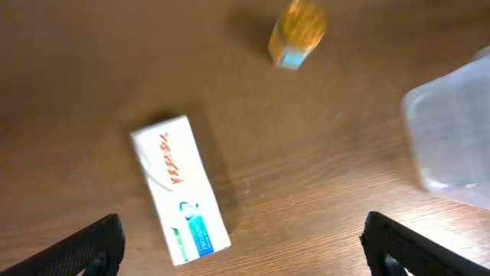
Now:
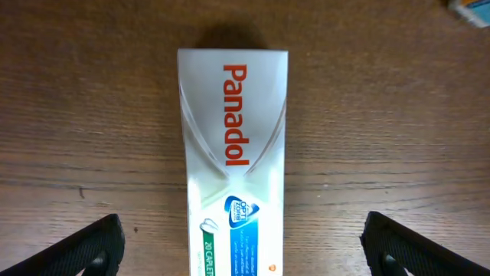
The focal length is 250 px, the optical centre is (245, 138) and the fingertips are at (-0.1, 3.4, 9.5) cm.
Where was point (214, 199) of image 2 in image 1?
[172, 206]
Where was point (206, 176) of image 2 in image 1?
[163, 194]
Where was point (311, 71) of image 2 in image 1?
[213, 120]
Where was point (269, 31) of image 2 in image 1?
[180, 106]
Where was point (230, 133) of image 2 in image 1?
[169, 167]
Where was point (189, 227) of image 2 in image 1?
[163, 228]
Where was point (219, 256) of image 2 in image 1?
[186, 242]
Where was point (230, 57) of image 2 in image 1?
[158, 130]
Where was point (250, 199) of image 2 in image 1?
[192, 201]
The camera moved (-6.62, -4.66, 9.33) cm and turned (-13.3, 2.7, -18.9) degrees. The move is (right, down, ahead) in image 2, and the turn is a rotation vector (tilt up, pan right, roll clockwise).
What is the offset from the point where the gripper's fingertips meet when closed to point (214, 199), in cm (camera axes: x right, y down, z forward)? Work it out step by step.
Same point in image 1: (172, 206)
Lens distortion: small
Without the rotation = (172, 206) rotated by (13.3, -2.7, 18.9) degrees = (152, 119)
Disparity in y = 119 − 199 = -80 px
Pixels from centre = 119 − 138 = -19 px
Depth = (focal length × move down − pixels from centre × move ahead) / disparity = (250 × (-4.66) − (-19) × 9.33) / (-80) = (-1165 − (-177.27)) / (-80) = -987.73 / (-80) = 12.3 cm
Right of the camera = (x − centre x) × depth / focal length = (214 − 245) × 12.3 / 250 = -1.5 cm
Down from the camera = (y − centre y) × depth / focal length = (199 − 138) × 12.3 / 250 = 3.0 cm
Offset = (right, down, depth) − fingertips = (-1.5, 3.0, 12.3) − (-0.1, 3.4, 9.5) = (-1.4, -0.4, 2.8) cm
Is that point where the fingertips would close? no
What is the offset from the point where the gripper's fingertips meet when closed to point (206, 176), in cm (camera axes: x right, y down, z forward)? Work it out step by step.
Same point in image 1: (163, 194)
Lens distortion: small
Without the rotation = (163, 194) rotated by (13.3, -2.7, 18.9) degrees = (147, 105)
Disparity in y = 105 − 176 = -71 px
Pixels from centre = 105 − 138 = -33 px
Depth = (focal length × move down − pixels from centre × move ahead) / disparity = (250 × (-4.66) − (-33) × 9.33) / (-71) = (-1165 − (-307.89)) / (-71) = -857.11 / (-71) = 12.1 cm
Right of the camera = (x − centre x) × depth / focal length = (206 − 245) × 12.1 / 250 = -1.9 cm
Down from the camera = (y − centre y) × depth / focal length = (176 − 138) × 12.1 / 250 = 1.8 cm
Offset = (right, down, depth) − fingertips = (-1.9, 1.8, 12.1) − (-0.1, 3.4, 9.5) = (-1.8, -1.6, 2.6) cm
Is that point where the fingertips would close? no
